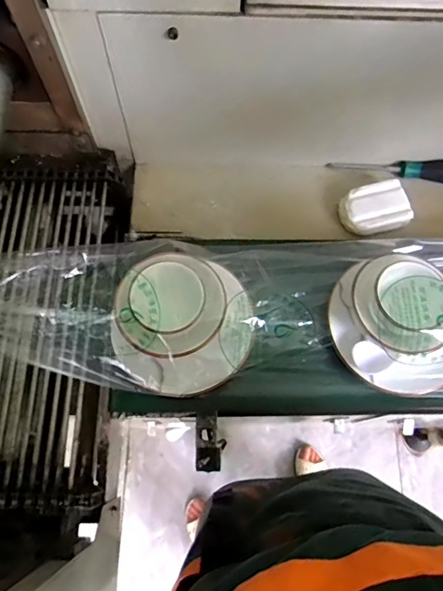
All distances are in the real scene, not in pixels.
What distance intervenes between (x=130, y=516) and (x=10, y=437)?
88.0cm

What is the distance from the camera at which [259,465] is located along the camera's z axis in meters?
1.26

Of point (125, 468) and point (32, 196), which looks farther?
point (125, 468)

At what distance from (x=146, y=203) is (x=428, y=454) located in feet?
3.73

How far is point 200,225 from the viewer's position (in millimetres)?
576

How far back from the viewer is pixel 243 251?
494 mm

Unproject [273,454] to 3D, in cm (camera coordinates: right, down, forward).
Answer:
(15.5, 46.8, 127.5)

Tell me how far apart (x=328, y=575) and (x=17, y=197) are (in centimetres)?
51.7

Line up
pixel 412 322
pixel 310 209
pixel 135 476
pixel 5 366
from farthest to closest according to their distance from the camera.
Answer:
pixel 135 476 > pixel 310 209 > pixel 5 366 > pixel 412 322

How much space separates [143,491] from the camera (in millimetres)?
1224

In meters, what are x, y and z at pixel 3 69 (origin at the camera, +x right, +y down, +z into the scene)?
(-0.221, -0.230, 0.433)

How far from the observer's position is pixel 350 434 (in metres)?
1.28

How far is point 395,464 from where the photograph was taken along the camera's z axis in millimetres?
1248

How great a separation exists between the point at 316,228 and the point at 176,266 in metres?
0.25

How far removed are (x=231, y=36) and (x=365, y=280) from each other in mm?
469

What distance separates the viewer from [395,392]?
1.508 feet

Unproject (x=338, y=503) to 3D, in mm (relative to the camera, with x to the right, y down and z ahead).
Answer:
(133, 236, 492)

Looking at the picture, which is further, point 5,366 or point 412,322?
point 5,366

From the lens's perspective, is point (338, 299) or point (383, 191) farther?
point (383, 191)

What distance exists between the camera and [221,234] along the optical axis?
57.4 centimetres

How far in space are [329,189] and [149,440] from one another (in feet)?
3.07

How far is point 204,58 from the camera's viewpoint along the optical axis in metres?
0.63

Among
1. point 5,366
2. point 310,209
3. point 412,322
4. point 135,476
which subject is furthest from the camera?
point 135,476
